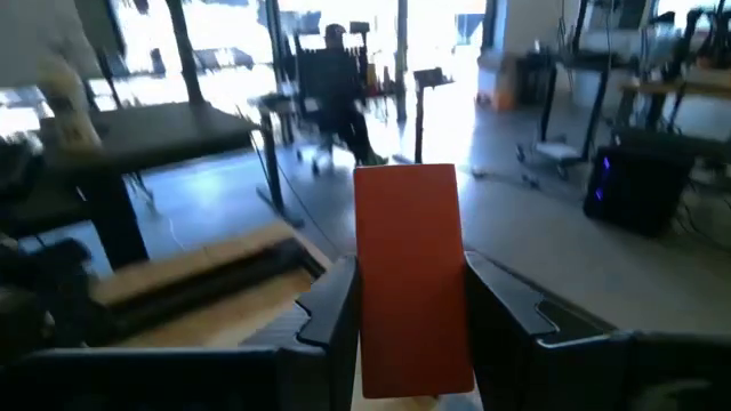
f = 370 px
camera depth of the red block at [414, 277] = 3.6 inches
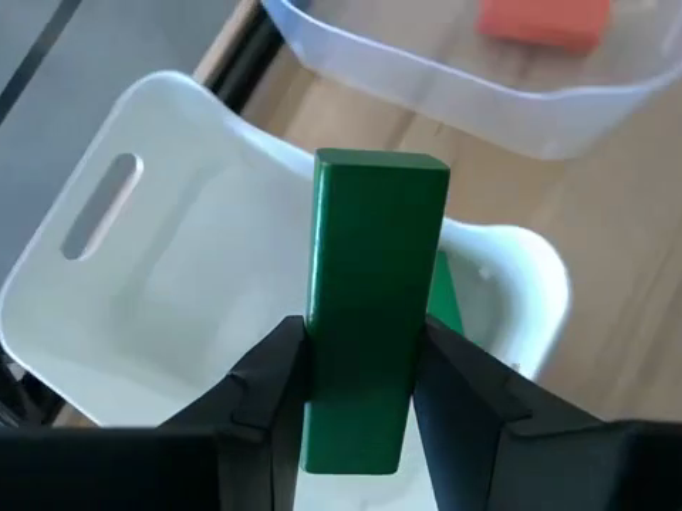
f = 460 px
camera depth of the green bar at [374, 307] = 3.6 inches
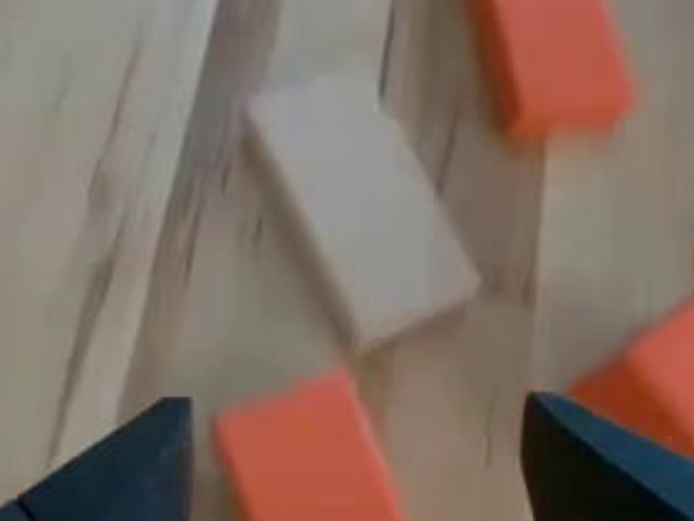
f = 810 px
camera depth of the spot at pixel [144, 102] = 7.7 inches
